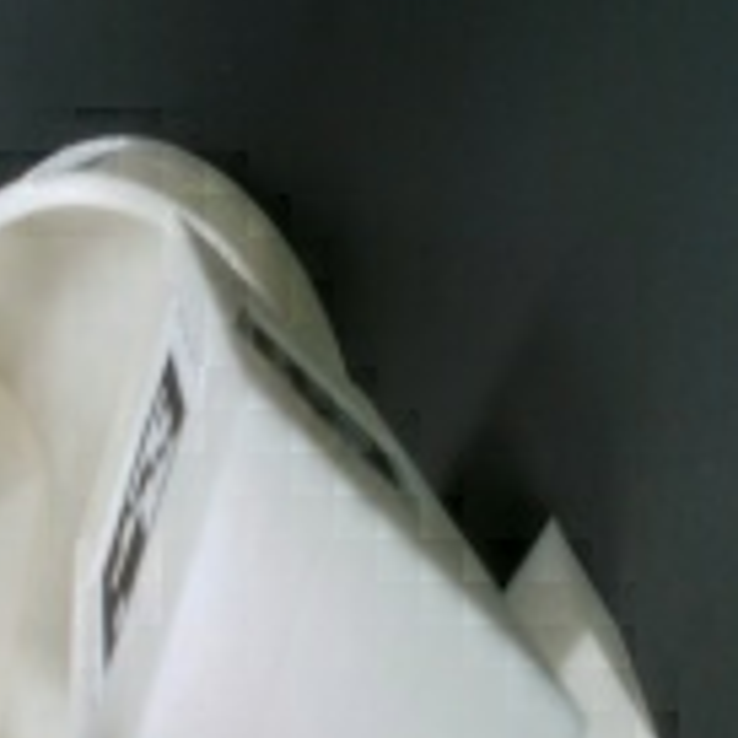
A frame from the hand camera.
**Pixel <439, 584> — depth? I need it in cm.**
7.4 centimetres.

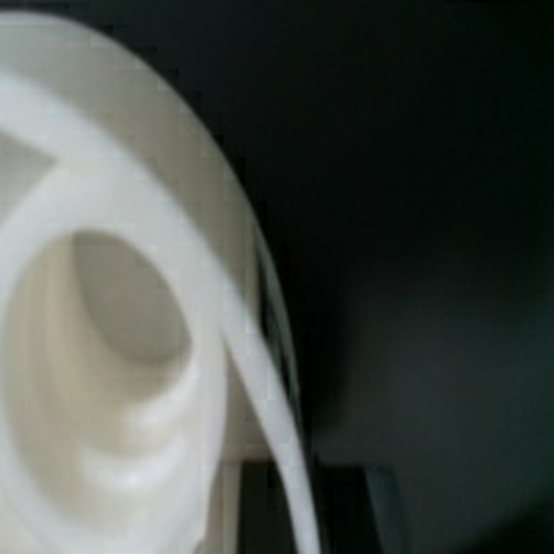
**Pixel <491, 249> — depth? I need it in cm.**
9.2 centimetres.

